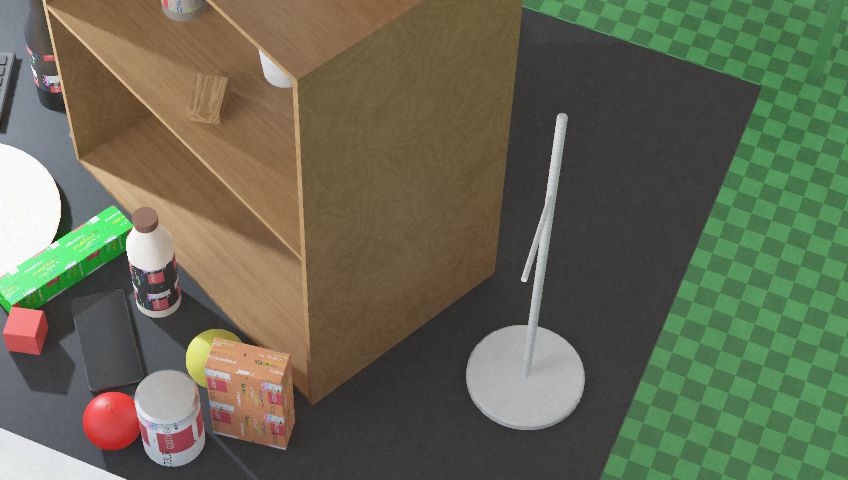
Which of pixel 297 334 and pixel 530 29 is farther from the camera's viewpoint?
pixel 530 29

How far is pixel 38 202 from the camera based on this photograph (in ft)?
7.668

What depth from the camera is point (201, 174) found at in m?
2.375

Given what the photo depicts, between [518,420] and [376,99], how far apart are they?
0.532 m

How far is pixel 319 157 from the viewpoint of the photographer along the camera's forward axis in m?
1.807

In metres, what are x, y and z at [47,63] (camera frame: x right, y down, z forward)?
(-0.498, -0.233, 2.359)

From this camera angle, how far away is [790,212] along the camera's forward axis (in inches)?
134.89

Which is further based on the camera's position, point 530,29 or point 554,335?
point 530,29

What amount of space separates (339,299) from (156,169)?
0.451 metres

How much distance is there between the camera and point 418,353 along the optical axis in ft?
7.323

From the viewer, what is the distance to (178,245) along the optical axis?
2.308 metres

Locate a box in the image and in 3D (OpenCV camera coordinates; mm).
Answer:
(65, 261), at (-453, 27, 2252)

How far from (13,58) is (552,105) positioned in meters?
0.751

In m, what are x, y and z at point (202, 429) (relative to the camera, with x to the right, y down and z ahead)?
(-0.263, 0.225, 2.117)

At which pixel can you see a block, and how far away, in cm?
(208, 99), 203.1 cm

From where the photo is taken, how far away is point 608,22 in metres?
3.697

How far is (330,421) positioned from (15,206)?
526 mm

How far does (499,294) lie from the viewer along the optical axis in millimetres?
2286

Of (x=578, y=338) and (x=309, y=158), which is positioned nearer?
(x=309, y=158)
